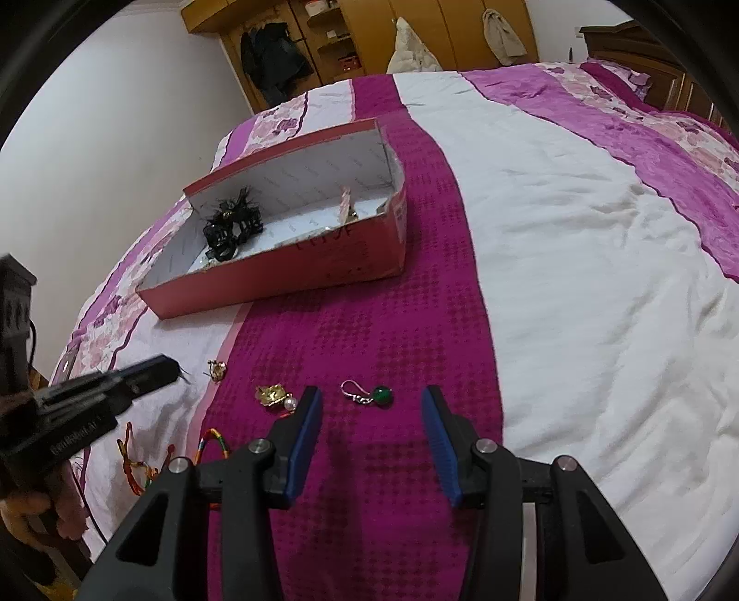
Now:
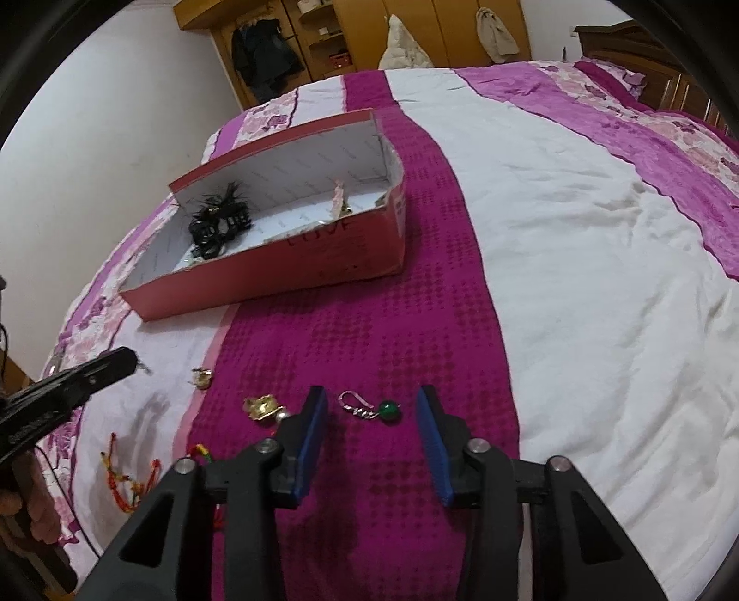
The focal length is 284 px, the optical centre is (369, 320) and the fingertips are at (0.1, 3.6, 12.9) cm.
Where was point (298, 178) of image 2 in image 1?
[307, 185]
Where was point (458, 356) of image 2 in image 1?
[449, 350]
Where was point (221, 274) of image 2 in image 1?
[234, 276]
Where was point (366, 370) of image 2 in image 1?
[365, 361]
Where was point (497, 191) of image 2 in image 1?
[493, 195]
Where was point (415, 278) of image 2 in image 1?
[413, 279]
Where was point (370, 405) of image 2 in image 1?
[367, 392]
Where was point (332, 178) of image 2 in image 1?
[339, 185]
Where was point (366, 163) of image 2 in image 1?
[371, 170]
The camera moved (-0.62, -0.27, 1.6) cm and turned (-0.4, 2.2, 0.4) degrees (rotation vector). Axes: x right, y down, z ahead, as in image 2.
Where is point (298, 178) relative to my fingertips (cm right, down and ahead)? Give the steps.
Match in image 1: (307, 185)
Lens distortion: too large to triangulate
Depth by eye: about 28.4 cm
Right of the camera: about -8.0 cm
Down from the camera: about -16.0 cm
Offset = (right, down, depth) - fingertips = (-8.0, -16.0, 28.4) - (0.1, 3.6, 12.9) = (-8.1, -19.6, 15.5) cm
Would the fingertips close on that exact spot? no
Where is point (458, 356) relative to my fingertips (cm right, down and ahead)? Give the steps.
Match in image 1: (449, 350)
Lens distortion: small
Without the rotation = (449, 350) rotated by (0.4, -2.2, -0.4) degrees = (437, 347)
Disparity in x = 437 - 458 = -21 px
Pixels from centre = 437 - 369 = 68 px
Depth = (focal length * move right - pixels from centre * move ahead) / disparity = (284 * (-0.62) - 68 * 1.6) / (-21) = (-176.08 - 108.8) / (-21) = -284.88 / (-21) = 13.6 cm
Right of the camera: about 4.4 cm
Down from the camera: about 1.8 cm
Offset = (right, down, depth) - fingertips = (4.4, 1.8, 13.6) - (0.1, 3.6, 12.9) = (4.3, -1.8, 0.7) cm
Would the fingertips close on that exact spot? maybe
